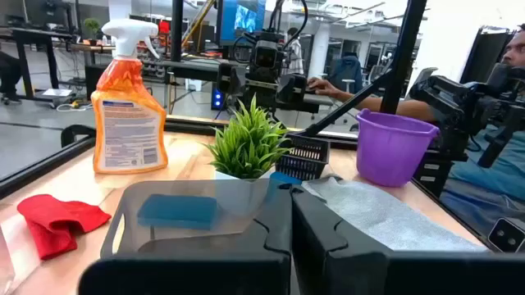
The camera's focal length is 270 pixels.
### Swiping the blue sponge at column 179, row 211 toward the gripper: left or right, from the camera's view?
Right

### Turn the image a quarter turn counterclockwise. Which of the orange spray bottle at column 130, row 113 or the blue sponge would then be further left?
The orange spray bottle

